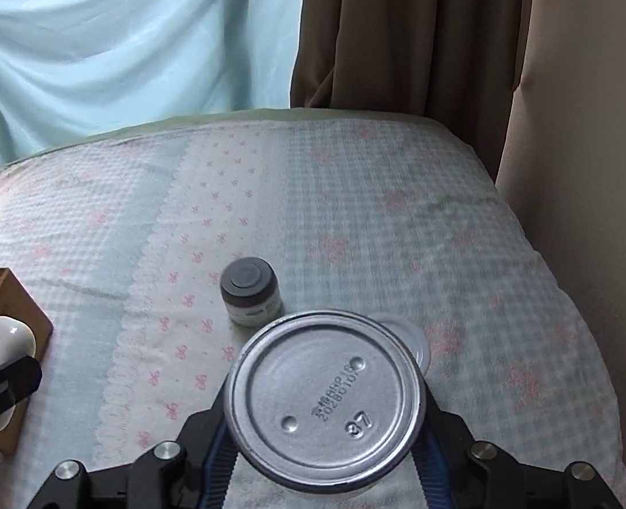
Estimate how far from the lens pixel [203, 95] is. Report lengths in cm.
It's roughly 88.9 cm from the lens.
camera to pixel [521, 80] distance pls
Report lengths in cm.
Its depth is about 60.4 cm.
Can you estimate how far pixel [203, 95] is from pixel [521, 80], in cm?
They're about 80.3 cm apart.
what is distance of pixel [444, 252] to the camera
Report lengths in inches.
Roughly 15.3 in from the viewpoint.
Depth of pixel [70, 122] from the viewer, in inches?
Approximately 34.5 in.
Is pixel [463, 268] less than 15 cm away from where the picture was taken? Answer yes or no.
no
